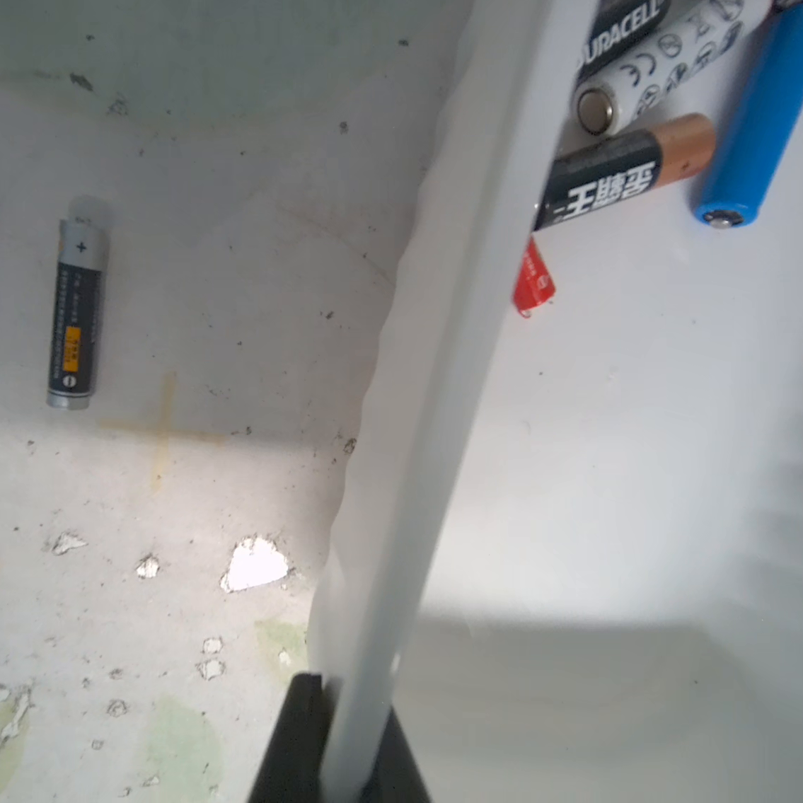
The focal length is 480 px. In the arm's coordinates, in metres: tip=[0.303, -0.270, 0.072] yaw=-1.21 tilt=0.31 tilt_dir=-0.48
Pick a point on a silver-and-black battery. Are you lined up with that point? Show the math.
Silver-and-black battery: pixel (83, 244)
Where the gripper would land: (293, 522)
Gap right in the image ≈ -0.050 m
Gap up in the image ≈ 0.078 m
Image right, in the arm's axes = (cos(yaw), sin(yaw)) = (cos(-1.21), sin(-1.21)) = (0.353, -0.936)
Image up, in the arm's axes = (-sin(yaw), cos(yaw)) = (0.936, 0.353)
Move = gap right * image right + gap up * image up = -0.050 * (0.353, -0.936) + 0.078 * (0.936, 0.353) = (0.055, 0.074) m
Goal = tip + move = (0.303, -0.270) + (0.055, 0.074) = (0.358, -0.196) m
Distance to move = sqrt(0.055^2 + 0.074^2) = 0.092 m
Lined up (within 0.02 m)? 0.092 >= 0.02, so no
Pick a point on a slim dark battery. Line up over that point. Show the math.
Slim dark battery: pixel (639, 161)
Where the gripper would land: (293, 522)
Gap right in the image ≈ 0.081 m
Gap up in the image ≈ 0.096 m
Image right, in the arm's axes = (cos(yaw), sin(yaw)) = (cos(-1.21), sin(-1.21)) = (0.353, -0.936)
Image up, in the arm's axes = (-sin(yaw), cos(yaw)) = (0.936, 0.353)
Move = gap right * image right + gap up * image up = 0.081 * (0.353, -0.936) + 0.096 * (0.936, 0.353) = (0.118, -0.042) m
Goal = tip + move = (0.303, -0.270) + (0.118, -0.042) = (0.421, -0.312) m
Distance to move = sqrt(0.118^2 + (-0.042)^2) = 0.125 m
Lined up already (within 0.02 m)? 0.125 >= 0.02, so no
